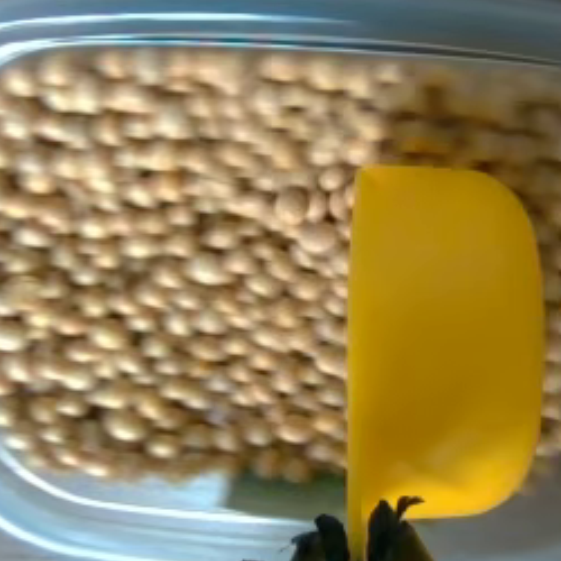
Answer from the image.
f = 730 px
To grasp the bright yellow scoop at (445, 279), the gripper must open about 3cm.
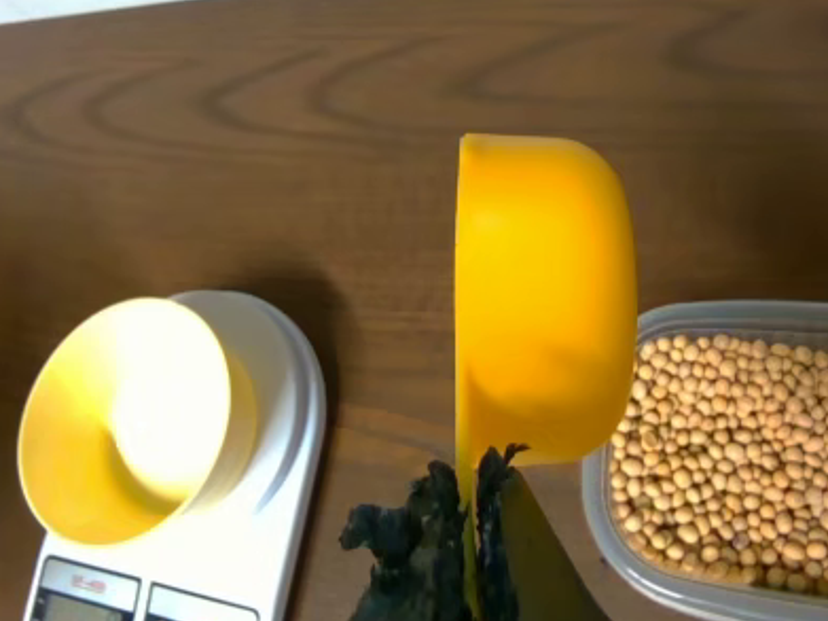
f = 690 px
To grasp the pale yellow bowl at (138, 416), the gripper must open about 12cm.
